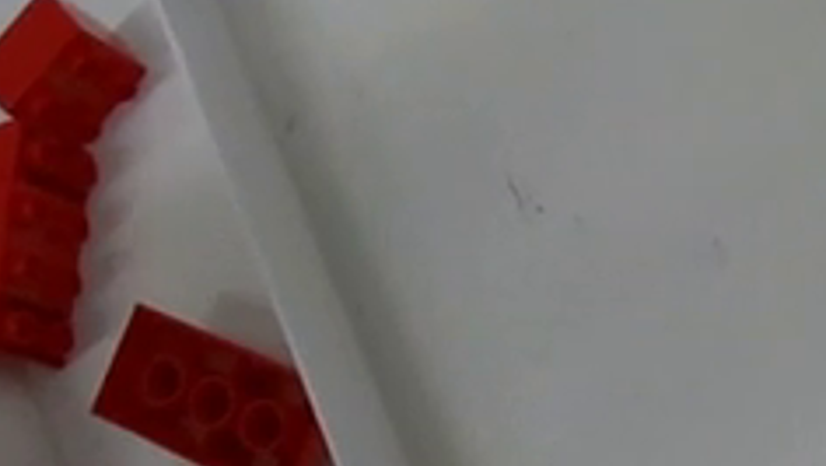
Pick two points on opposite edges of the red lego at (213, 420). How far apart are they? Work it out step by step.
Real size ≈ 3.1 cm
Opposite edges: (195, 459), (248, 348)
Size in the image = √((248 − 195)² + (459 − 348)²) = 123 px
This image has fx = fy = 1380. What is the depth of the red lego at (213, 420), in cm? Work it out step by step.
Distance from the camera = focal length × real size ÷ size in the image = 1380 × 3.1 ÷ 123 = 34.8 cm
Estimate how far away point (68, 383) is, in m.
0.38
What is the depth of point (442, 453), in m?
0.35
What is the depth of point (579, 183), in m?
0.35
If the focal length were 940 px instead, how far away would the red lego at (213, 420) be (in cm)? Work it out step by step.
Distance from the camera = focal length × real size ÷ size in the image = 940 × 3.1 ÷ 123 = 23.7 cm
